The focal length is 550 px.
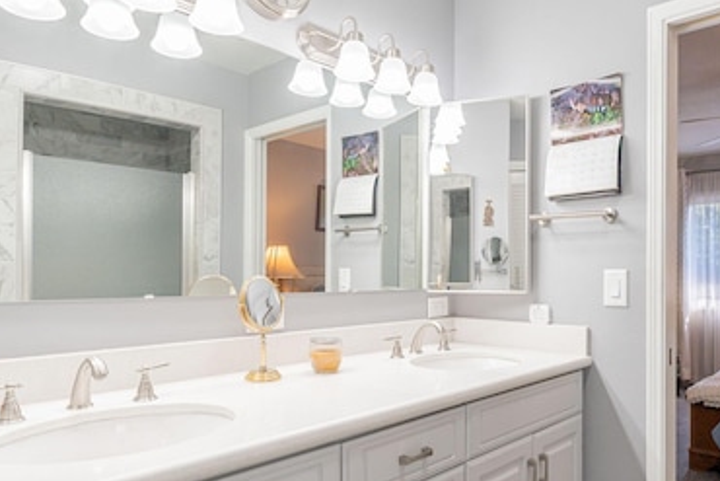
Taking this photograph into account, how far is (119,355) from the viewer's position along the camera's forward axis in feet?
4.84

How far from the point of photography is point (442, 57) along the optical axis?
2416 millimetres

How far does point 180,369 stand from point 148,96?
0.73 m

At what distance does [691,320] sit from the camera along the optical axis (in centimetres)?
551

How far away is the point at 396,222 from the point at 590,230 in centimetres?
73

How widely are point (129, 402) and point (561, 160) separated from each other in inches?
61.7

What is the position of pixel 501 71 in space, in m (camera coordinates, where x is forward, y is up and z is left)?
(2.25, 0.69, -0.59)

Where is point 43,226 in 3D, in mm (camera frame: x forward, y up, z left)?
(1416, 26, 723)

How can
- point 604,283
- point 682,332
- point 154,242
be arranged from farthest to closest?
point 682,332, point 604,283, point 154,242

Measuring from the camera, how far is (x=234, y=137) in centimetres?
171

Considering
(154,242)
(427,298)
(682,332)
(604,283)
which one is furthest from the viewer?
(682,332)

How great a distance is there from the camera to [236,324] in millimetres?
1716

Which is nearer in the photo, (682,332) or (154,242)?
(154,242)

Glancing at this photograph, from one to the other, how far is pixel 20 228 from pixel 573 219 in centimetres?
164

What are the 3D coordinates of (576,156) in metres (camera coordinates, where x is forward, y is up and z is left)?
(1.92, 0.30, -0.78)

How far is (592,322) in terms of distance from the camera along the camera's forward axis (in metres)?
1.89

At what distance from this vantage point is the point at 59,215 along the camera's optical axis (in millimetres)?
1440

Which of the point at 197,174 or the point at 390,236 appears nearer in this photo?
the point at 197,174

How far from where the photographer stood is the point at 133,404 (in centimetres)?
132

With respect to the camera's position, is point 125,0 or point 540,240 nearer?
point 125,0

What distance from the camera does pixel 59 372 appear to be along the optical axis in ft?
4.55

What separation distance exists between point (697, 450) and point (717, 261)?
3.09 metres

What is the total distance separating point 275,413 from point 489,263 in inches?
48.8
